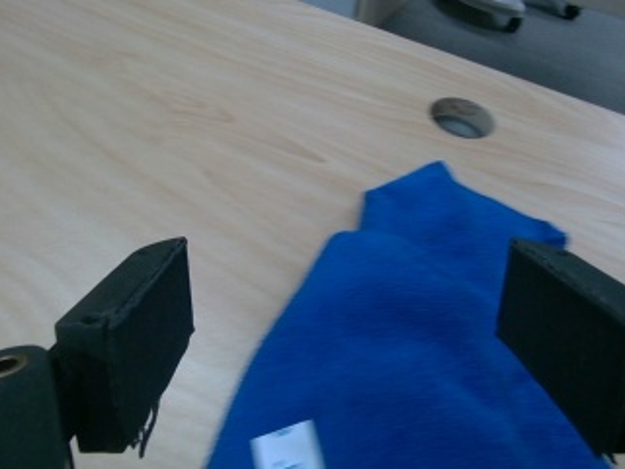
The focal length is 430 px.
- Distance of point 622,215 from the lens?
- Roughly 27.0 cm from the viewpoint.
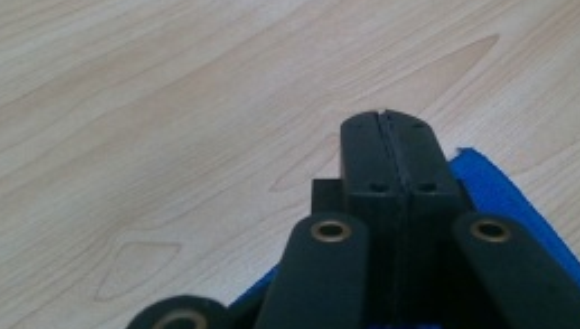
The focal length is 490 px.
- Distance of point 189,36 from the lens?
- Roughly 21.7 cm from the viewpoint.
